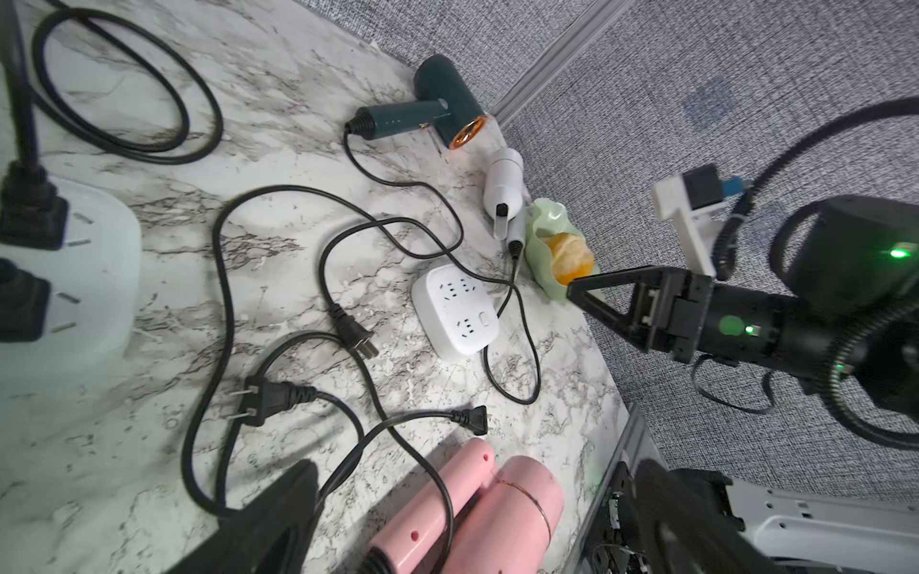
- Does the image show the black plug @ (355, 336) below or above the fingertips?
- above
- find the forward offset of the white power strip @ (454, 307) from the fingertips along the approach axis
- 23.5 cm
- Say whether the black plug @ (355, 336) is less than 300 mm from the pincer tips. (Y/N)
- Y
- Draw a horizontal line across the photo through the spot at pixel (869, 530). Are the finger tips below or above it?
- above
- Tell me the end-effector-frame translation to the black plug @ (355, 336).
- left: 9.1 cm, down: 5.8 cm and forward: 15.3 cm
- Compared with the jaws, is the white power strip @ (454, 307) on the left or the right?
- left
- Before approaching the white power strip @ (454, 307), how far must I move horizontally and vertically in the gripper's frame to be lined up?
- left: 1.5 cm and down: 7.9 cm
